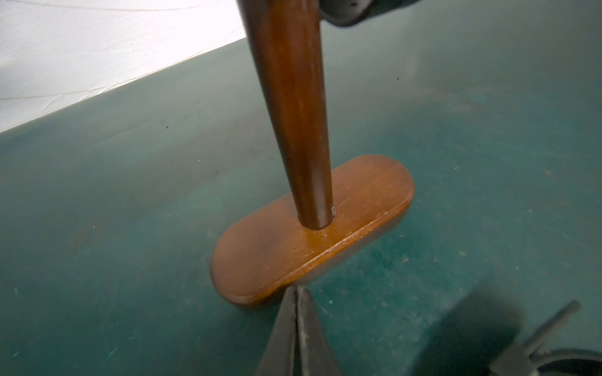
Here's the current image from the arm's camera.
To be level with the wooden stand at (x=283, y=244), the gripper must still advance 0.8 in.
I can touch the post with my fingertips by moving 0.1 in to the left, 3.8 in up and 0.2 in back.
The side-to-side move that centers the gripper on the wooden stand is 0.3 in to the left.
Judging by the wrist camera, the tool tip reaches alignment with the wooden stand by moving up.
